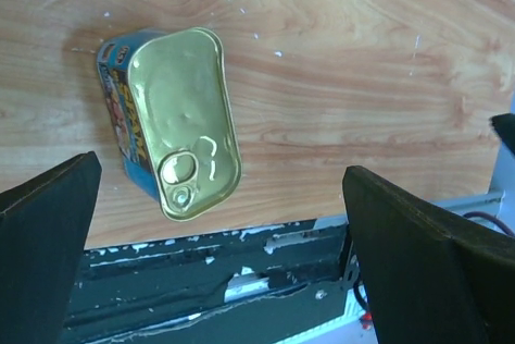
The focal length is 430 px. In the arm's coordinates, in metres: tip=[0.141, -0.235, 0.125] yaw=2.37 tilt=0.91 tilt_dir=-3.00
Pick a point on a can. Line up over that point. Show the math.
Can: at (163, 80)
Spot straight below the gripper: (93, 117)
Gap right in the image ≈ 0.017 m
Gap up in the image ≈ 0.025 m
Image right, in the arm's axes = (cos(yaw), sin(yaw)) = (cos(2.37), sin(2.37)) = (-0.717, 0.697)
Image up, in the arm's axes = (-sin(yaw), cos(yaw)) = (-0.697, -0.717)
Move = gap right × image right + gap up × image up = 0.017 × (-0.717, 0.697) + 0.025 × (-0.697, -0.717) = (-0.030, -0.006) m
Goal = tip + move = (0.141, -0.235) + (-0.030, -0.006) = (0.111, -0.241) m
Distance to move = √((-0.030)² + (-0.006)²) = 0.031 m
Already lined up (within 0.02 m)? 0.031 ≥ 0.02, so no
